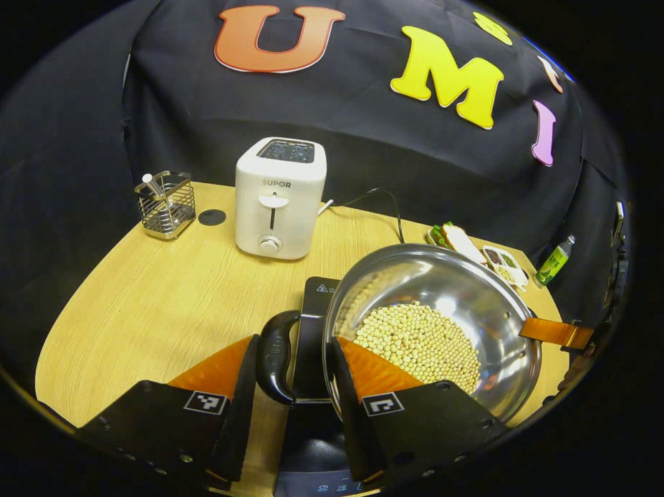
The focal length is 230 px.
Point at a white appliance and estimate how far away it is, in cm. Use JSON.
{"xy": [280, 172], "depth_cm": 25.9}
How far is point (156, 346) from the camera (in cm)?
19.1
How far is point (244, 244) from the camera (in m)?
0.333
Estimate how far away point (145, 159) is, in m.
0.512
